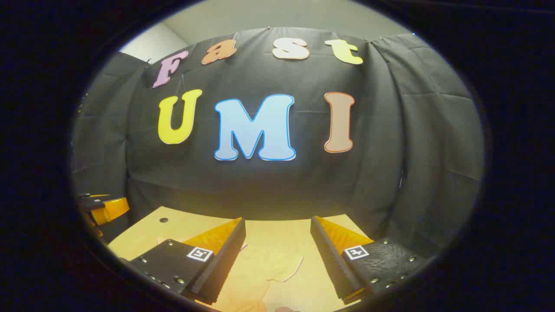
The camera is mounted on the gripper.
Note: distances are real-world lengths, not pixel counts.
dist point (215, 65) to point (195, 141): 21.0 inches
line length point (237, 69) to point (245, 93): 7.8 inches
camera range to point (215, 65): 22.6 inches
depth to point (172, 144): 22.7 inches
